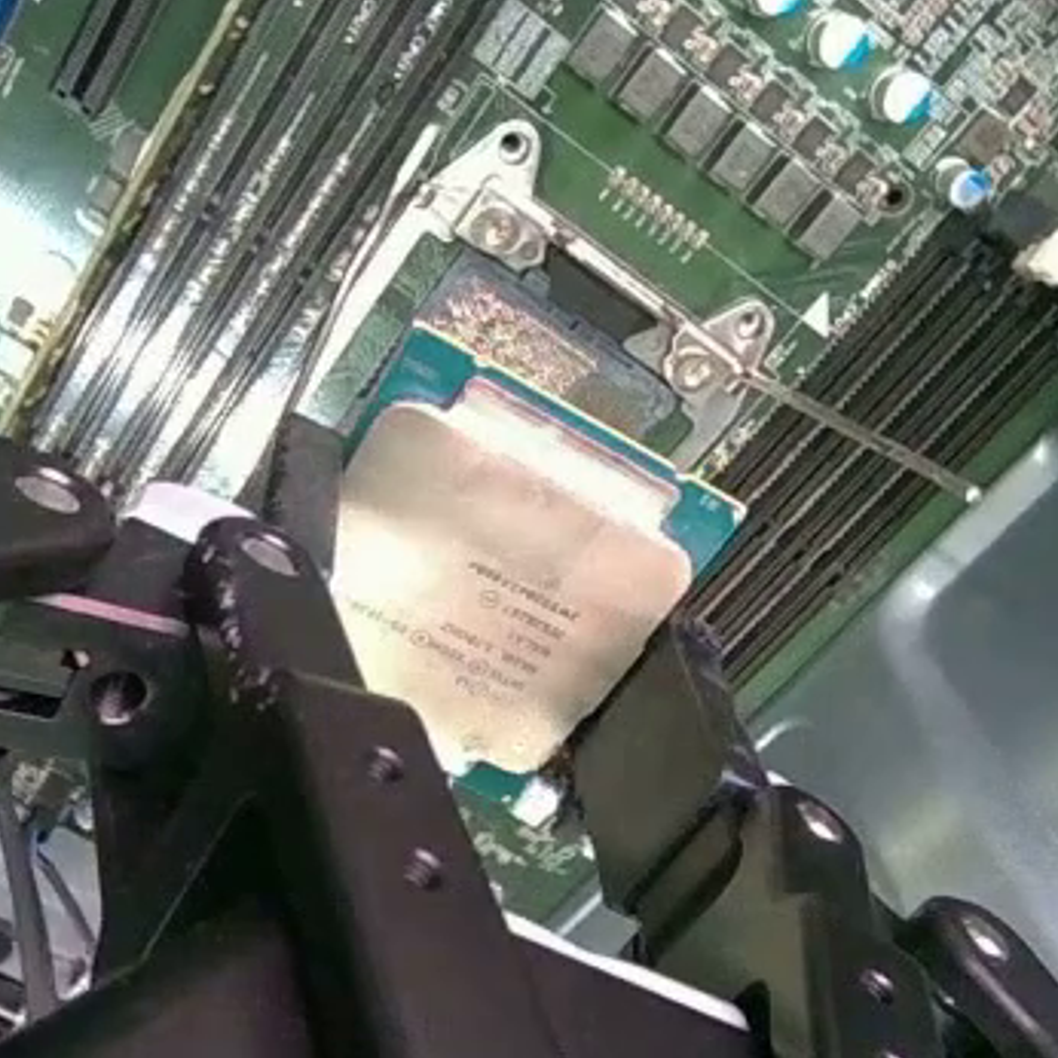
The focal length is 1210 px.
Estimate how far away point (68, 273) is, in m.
0.230
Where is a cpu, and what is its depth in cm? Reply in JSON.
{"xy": [545, 606], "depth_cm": 14.5}
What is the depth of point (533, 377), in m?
0.234
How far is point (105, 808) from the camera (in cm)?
10.8
